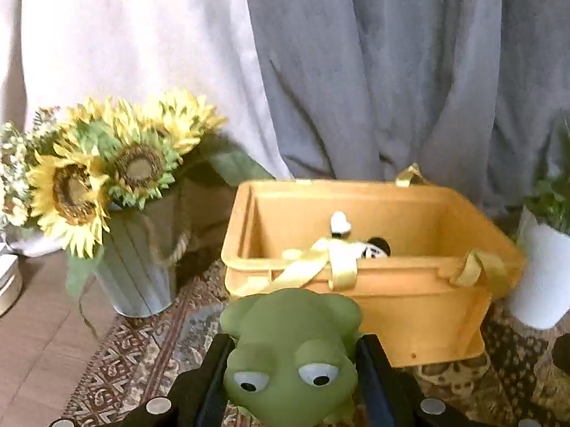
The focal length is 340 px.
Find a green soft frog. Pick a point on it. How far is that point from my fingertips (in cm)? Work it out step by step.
Where the fingertips would meet: pixel (293, 345), depth ≈ 13.1 cm
Green soft frog: pixel (294, 367), depth ≈ 8.8 cm
Ahead = object depth - fingertip depth = 8.8 - 13.1 = -4.3 cm
Right of the fingertips ≈ 0.0 cm
Down from the fingertips ≈ -0.5 cm
Distance = √(ahead² + right² + down²) = √((-4.3)² + 0.0² + (-0.5)²) = 4.3 cm
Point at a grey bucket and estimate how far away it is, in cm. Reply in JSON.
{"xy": [134, 263], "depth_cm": 34.8}
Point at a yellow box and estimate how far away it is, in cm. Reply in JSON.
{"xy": [414, 318], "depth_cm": 31.7}
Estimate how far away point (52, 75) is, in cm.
34.1
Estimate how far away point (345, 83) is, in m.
0.370
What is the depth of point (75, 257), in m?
0.262
